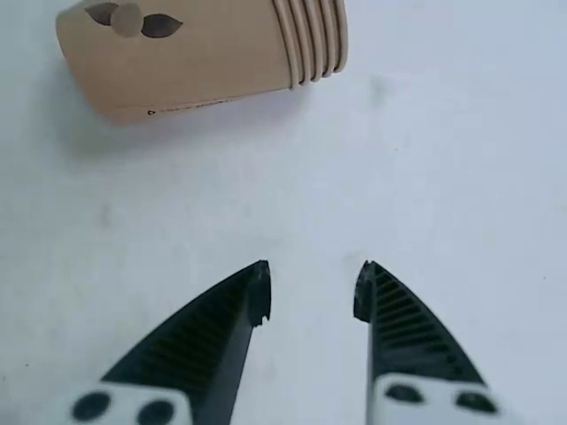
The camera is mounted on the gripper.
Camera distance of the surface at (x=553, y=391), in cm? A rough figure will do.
Depth: 25 centimetres.

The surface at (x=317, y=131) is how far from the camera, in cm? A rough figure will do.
Close to 22 centimetres.

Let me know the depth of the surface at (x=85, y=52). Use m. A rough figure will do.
That's 0.15 metres.

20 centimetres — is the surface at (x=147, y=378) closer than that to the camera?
Yes.

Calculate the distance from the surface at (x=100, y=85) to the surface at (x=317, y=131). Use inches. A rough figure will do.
Roughly 4 inches.

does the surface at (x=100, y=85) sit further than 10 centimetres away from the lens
Yes.

